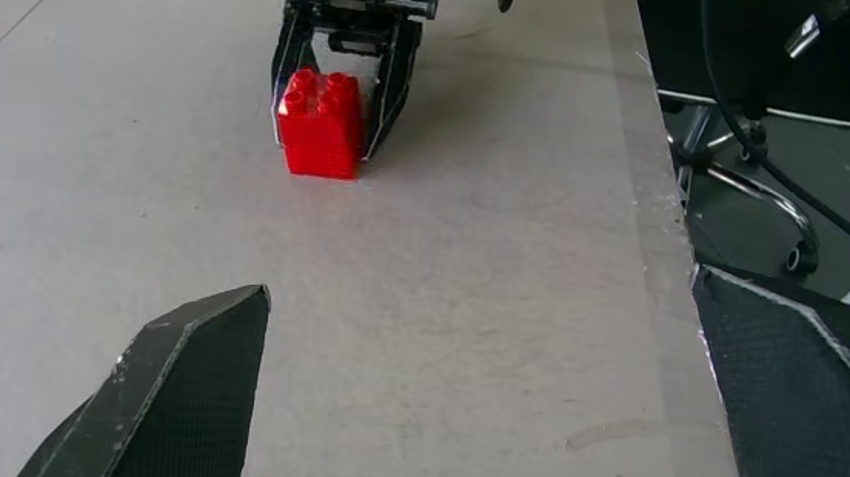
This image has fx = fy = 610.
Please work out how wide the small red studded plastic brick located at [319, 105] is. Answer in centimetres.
3.8 centimetres
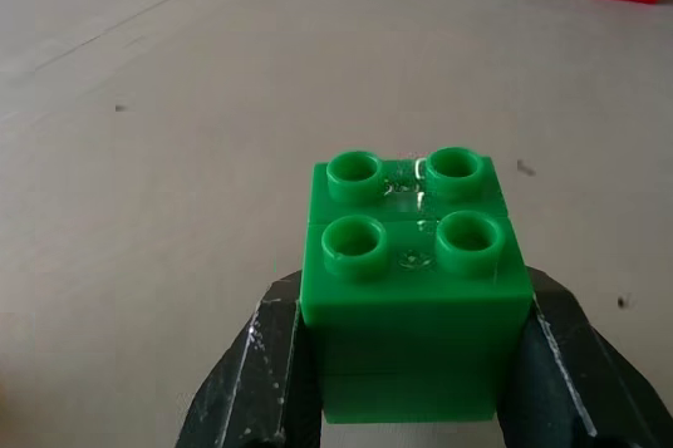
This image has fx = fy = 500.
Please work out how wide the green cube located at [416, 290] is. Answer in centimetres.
3.2 centimetres
